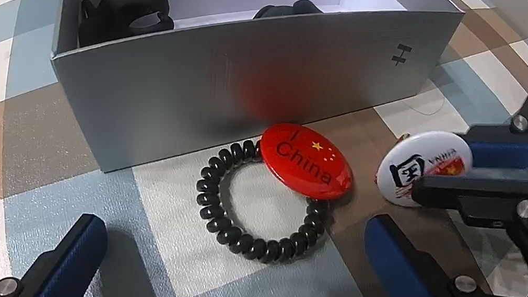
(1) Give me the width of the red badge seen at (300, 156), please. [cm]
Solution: 4.1
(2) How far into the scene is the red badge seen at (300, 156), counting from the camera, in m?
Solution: 0.128
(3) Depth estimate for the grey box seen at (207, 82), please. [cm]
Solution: 10.9
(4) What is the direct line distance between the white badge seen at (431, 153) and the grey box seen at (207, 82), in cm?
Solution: 8.9
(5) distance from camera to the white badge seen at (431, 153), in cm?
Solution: 10.8
